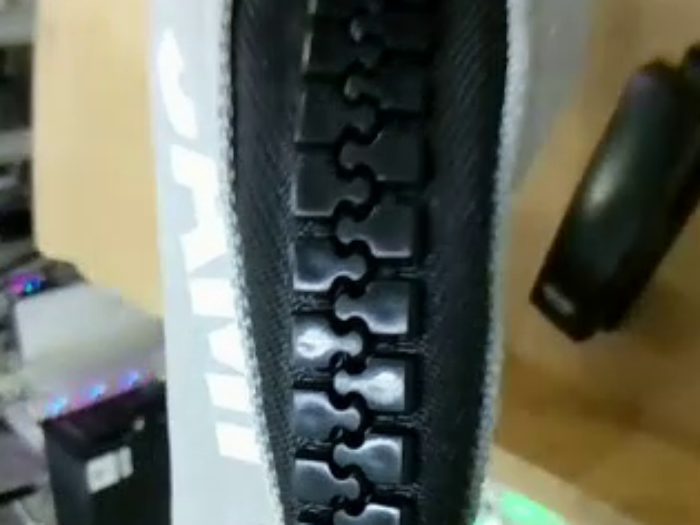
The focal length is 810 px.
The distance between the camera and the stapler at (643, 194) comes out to 26cm.
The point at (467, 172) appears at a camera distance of 8cm.
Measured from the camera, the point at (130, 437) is 186cm away.
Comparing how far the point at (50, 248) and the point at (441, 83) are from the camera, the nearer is the point at (441, 83).
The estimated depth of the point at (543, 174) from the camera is 34cm.
